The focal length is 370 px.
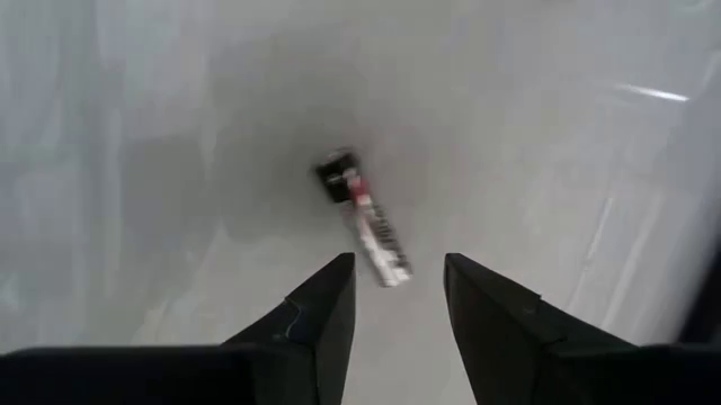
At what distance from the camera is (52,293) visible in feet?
0.38

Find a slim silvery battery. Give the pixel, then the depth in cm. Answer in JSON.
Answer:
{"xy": [365, 219], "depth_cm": 12.5}

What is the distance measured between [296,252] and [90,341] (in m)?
0.07

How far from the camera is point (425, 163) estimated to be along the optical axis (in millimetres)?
132

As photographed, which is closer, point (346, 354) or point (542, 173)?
point (346, 354)

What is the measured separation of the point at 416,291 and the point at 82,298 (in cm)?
11.7

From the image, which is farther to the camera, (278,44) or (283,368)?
(278,44)

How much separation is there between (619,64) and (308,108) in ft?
0.39

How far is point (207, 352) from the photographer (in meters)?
0.04

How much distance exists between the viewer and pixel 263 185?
0.395ft

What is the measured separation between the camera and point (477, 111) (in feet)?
0.43

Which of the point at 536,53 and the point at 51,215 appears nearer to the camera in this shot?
the point at 51,215

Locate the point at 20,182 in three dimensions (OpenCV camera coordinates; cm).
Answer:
(-9.9, -0.6, 10.4)

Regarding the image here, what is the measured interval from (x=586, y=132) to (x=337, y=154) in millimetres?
100

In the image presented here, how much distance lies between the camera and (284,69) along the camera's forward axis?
112 millimetres

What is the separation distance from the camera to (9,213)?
10.6 cm

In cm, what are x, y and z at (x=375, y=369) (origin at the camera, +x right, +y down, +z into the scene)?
(0.5, 7.0, 15.4)

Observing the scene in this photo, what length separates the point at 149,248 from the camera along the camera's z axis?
0.12 meters
